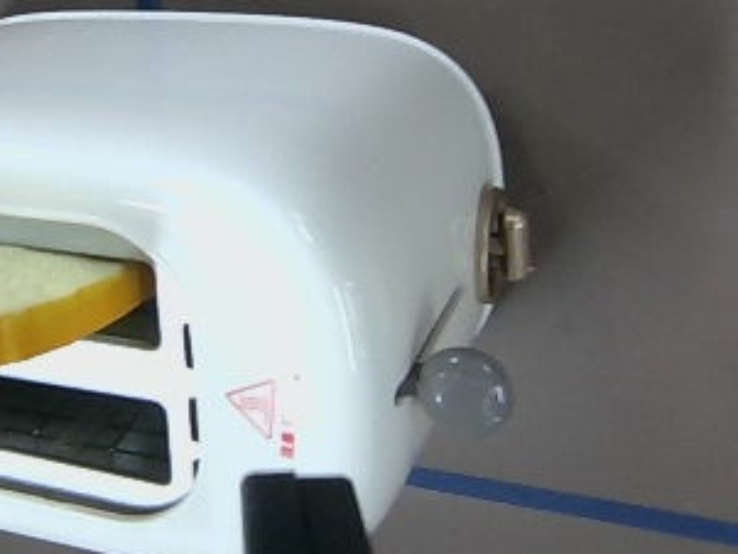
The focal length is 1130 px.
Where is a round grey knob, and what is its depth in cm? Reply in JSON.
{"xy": [462, 386], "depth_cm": 28.9}
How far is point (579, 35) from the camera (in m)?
0.393
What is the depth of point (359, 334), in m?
0.281
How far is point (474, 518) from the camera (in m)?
0.465
